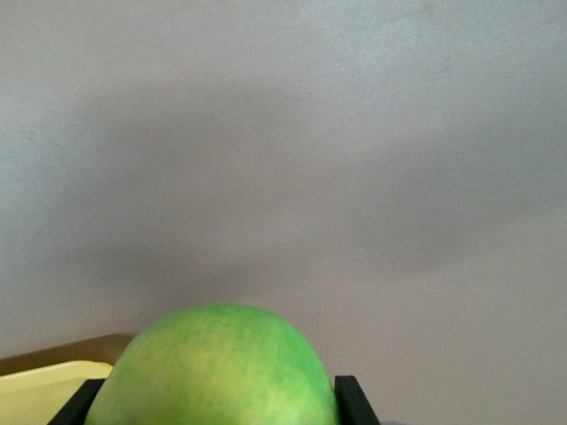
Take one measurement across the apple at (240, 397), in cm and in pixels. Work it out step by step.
Physical size ~ 7.3 cm
Edges: (95, 397), (334, 397)
Size in the image = 334 - 95 = 239 px
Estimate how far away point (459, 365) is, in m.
0.32
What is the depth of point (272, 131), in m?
0.26
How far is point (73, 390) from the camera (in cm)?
32.6
